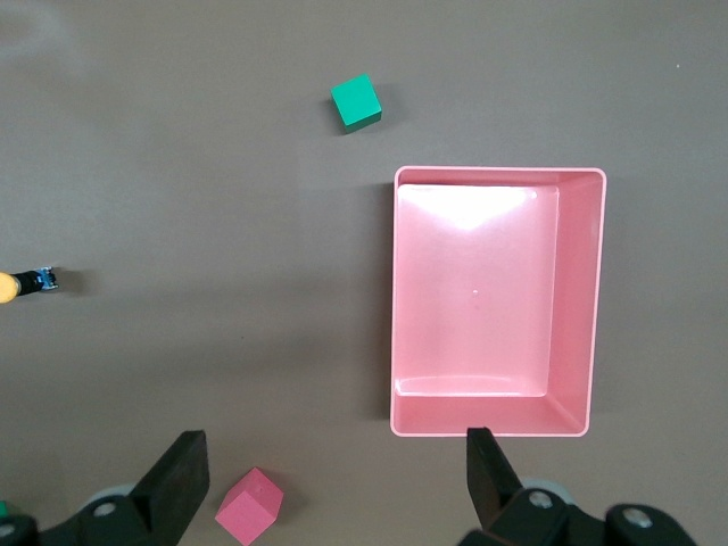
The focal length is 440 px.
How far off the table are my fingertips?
~0.45 m
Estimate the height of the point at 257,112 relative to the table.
~0.00 m
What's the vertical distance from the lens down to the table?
~0.61 m
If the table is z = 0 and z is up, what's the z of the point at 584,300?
~0.07 m
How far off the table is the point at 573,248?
~0.04 m
